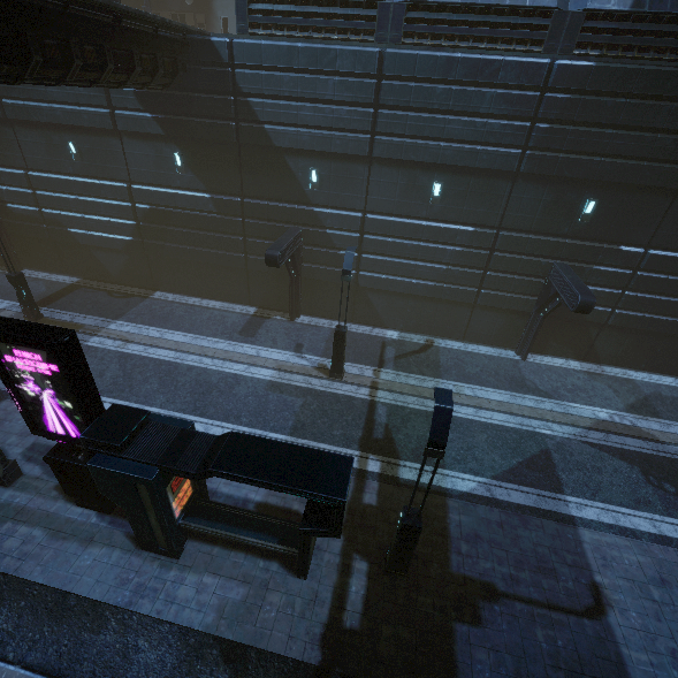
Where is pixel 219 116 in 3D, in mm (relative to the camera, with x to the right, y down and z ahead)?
(-5210, -9635, 16025)

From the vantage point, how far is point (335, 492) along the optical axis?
24.4 feet

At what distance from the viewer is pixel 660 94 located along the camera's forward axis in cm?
1303

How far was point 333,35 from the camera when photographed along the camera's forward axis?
46.5 ft

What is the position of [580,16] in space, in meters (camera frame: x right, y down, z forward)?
(8.13, -10.84, 12.67)

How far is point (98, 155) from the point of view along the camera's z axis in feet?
59.6

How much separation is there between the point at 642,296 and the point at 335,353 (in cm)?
1392

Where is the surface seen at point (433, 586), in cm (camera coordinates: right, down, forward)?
(246, 648, 960)

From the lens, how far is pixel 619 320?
17402 mm

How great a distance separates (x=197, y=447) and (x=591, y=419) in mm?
15417

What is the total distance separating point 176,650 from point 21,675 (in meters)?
3.15

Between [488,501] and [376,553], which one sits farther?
[488,501]

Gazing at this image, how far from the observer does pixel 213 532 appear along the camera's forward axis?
367 inches

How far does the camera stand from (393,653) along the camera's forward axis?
8.35m

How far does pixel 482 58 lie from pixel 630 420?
15338 mm

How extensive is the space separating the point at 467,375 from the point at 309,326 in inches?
330

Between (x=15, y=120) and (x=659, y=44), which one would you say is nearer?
(x=659, y=44)

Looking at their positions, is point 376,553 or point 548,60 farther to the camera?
point 548,60

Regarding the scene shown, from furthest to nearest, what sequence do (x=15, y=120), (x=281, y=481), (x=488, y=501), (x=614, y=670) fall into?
(x=15, y=120)
(x=488, y=501)
(x=614, y=670)
(x=281, y=481)

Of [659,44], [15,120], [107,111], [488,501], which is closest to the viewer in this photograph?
[488,501]

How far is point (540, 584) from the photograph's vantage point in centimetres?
988

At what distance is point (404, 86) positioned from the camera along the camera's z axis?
14.2 m

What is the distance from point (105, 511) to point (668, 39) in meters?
23.2
